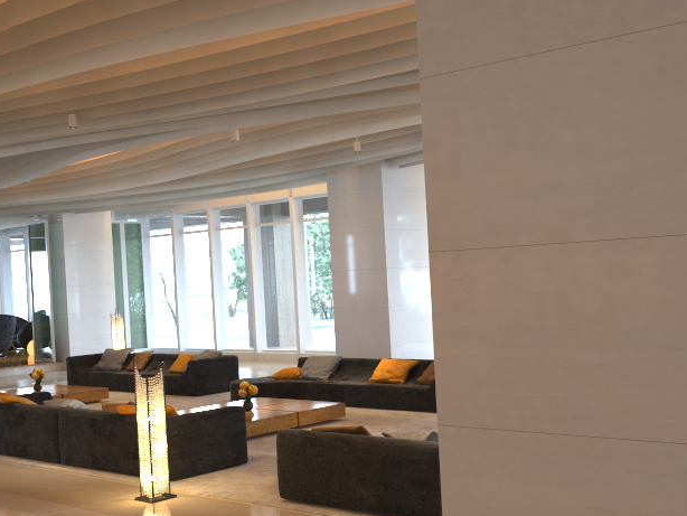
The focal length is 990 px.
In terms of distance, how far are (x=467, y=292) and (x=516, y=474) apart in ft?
2.11

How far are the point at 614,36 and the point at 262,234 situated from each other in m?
19.2

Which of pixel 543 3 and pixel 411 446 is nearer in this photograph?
pixel 543 3

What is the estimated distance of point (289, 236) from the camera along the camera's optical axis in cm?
2145

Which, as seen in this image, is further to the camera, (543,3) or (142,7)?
(142,7)

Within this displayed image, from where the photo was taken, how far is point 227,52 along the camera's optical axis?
358 inches

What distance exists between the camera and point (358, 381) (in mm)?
13875

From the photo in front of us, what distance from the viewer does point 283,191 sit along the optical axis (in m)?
21.2

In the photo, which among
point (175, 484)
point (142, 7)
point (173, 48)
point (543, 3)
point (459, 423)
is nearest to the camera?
point (543, 3)

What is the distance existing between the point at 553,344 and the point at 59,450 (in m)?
8.17

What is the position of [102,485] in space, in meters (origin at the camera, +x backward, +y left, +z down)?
(-9.21, 2.21, 2.08)

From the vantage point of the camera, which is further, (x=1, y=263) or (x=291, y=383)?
(x=1, y=263)

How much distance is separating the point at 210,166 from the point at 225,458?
6.71 meters

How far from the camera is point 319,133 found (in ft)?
41.3

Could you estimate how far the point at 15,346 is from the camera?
27957 millimetres

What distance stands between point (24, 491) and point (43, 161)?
653 centimetres

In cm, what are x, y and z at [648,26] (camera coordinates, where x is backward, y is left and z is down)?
(-296, -92, -70)

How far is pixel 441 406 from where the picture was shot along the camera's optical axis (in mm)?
3544

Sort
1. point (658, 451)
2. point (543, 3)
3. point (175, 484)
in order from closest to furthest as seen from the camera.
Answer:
point (658, 451) → point (543, 3) → point (175, 484)

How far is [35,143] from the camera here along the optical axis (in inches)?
484

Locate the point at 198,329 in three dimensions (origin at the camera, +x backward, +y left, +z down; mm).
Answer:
(-23695, 3414, 1699)

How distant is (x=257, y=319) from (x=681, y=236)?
19376 millimetres

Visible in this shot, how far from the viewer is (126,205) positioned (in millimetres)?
21837
